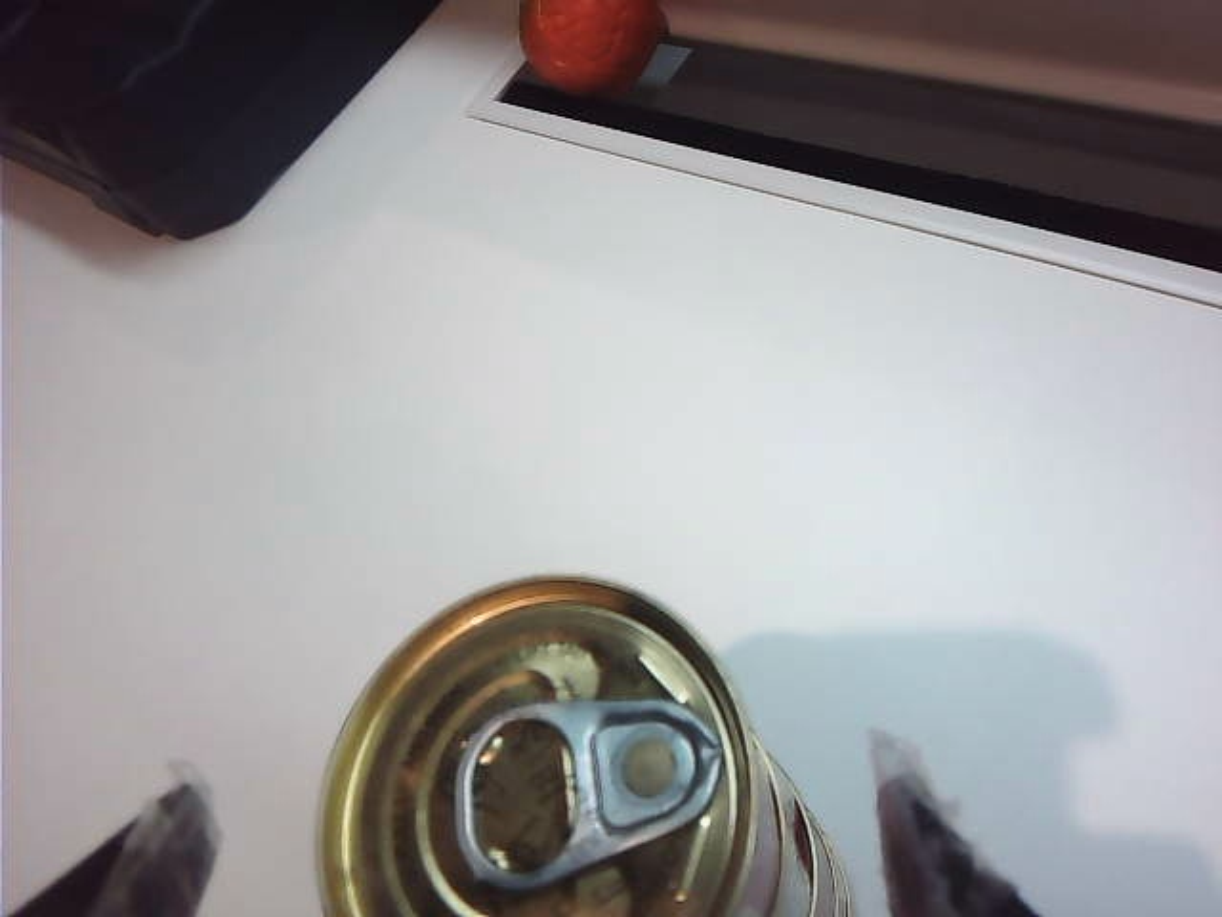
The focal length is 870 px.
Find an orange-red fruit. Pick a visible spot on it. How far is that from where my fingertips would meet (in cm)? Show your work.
Where the fingertips would meet: pixel (540, 794), depth ≈ 9.6 cm
Orange-red fruit: pixel (587, 46), depth ≈ 42.4 cm
Ahead = object depth - fingertip depth = 42.4 - 9.6 = 32.8 cm
Right of the fingertips ≈ -0.8 cm
Down from the fingertips ≈ -23.6 cm
Total distance = sqrt(ahead^2 + right^2 + down^2) = sqrt(32.8^2 + (-0.8)^2 + (-23.6)^2) = 40.4 cm
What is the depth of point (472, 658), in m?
0.115
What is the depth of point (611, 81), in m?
0.440
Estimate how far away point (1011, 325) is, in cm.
31.7
